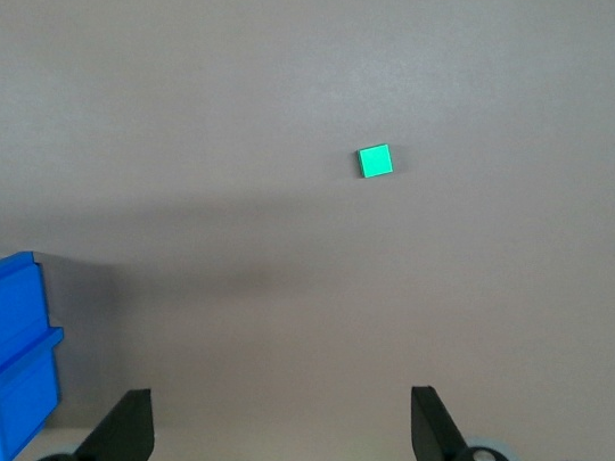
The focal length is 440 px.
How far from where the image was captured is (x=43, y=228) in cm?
61.5

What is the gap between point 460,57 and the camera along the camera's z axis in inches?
21.50

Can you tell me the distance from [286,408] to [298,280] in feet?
0.671

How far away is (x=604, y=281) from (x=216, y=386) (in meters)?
0.574

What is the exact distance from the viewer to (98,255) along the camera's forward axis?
62.1 centimetres

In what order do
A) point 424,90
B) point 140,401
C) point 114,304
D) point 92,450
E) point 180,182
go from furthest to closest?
point 114,304
point 180,182
point 424,90
point 140,401
point 92,450

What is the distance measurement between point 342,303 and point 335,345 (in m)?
0.066

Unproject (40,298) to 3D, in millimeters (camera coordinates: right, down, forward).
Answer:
(-381, 97, 625)

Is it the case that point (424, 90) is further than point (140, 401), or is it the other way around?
point (424, 90)

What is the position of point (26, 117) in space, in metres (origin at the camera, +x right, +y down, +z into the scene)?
(-0.371, -0.149, 0.582)

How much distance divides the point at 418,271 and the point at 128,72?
46.5cm

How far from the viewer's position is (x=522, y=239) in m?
0.593

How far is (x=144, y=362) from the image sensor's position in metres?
0.654

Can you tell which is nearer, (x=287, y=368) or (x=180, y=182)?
(x=180, y=182)

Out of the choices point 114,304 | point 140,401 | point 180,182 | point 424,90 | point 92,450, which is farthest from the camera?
point 114,304

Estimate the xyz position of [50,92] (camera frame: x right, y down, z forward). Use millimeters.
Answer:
(-335, -180, 574)

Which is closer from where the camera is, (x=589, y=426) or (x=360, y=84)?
(x=360, y=84)

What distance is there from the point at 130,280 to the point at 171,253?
0.075 meters

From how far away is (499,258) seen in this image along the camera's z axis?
0.601 m

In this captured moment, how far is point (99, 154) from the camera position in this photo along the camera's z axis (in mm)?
589

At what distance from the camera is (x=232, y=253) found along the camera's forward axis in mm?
612

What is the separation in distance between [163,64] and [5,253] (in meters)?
0.353

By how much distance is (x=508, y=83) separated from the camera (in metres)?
0.551
